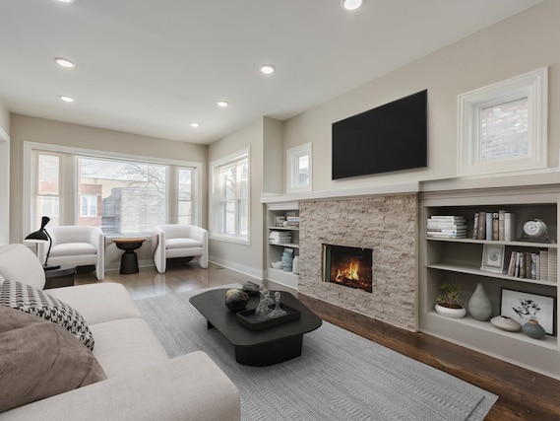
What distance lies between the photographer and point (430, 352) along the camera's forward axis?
219cm

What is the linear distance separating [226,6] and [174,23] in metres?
0.51

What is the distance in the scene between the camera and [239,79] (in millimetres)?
3364

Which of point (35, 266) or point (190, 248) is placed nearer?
point (35, 266)

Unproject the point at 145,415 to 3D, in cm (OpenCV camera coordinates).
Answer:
(-32, 49, 68)

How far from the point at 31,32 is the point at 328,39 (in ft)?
8.62

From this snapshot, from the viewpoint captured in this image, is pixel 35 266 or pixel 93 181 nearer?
pixel 35 266

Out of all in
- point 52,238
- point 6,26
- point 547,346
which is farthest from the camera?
point 52,238

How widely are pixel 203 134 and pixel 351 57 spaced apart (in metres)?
3.55

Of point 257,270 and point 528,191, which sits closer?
point 528,191

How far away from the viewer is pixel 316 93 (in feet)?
12.2

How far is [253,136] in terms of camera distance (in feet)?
15.9

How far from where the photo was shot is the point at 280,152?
4762mm

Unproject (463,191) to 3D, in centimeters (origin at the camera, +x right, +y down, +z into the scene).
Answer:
(151, -15, 233)

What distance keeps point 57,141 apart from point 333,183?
4.70 metres

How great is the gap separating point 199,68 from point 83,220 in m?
3.81

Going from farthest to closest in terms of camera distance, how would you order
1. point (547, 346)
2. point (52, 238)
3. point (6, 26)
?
point (52, 238) → point (6, 26) → point (547, 346)

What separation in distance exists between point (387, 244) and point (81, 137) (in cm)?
538

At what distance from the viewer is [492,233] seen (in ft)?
7.47

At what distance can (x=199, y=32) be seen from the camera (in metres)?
2.52

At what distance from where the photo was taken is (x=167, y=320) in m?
2.78

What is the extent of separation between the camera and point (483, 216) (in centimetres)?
233

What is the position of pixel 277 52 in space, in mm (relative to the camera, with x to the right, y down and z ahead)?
(-28, -1558, 2813)
